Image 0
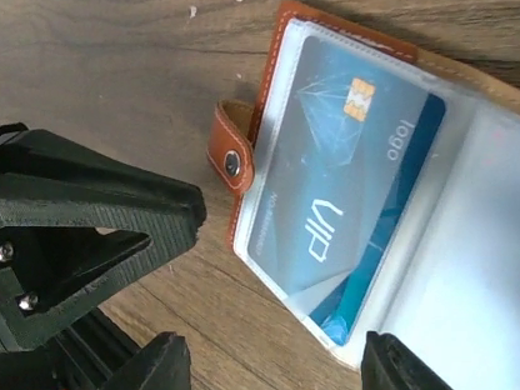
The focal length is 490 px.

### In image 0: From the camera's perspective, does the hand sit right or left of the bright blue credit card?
left

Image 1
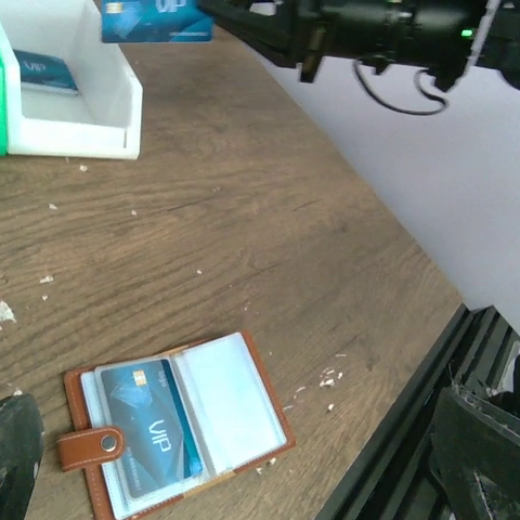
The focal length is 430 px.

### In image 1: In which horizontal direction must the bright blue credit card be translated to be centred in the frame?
right

